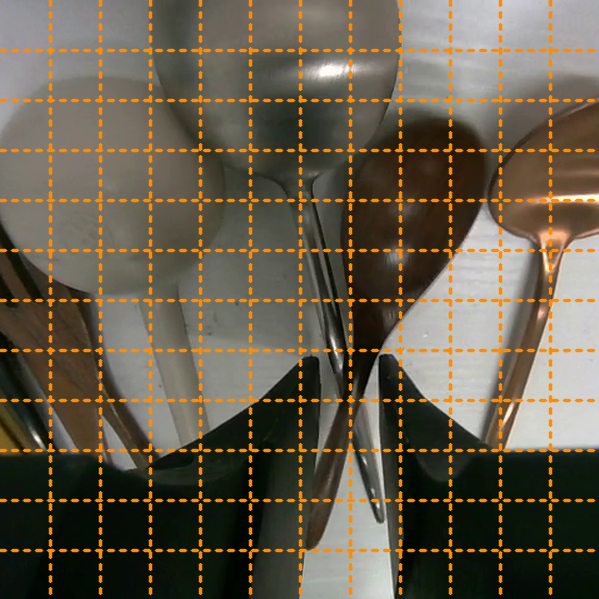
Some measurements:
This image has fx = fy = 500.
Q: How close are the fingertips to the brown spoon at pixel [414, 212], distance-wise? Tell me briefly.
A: Something like 5.8 cm.
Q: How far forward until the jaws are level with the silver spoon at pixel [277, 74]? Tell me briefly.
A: Close to 0.6 cm.
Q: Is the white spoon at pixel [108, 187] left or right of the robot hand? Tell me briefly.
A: From what I can see, left.
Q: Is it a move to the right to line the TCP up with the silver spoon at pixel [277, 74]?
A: nope
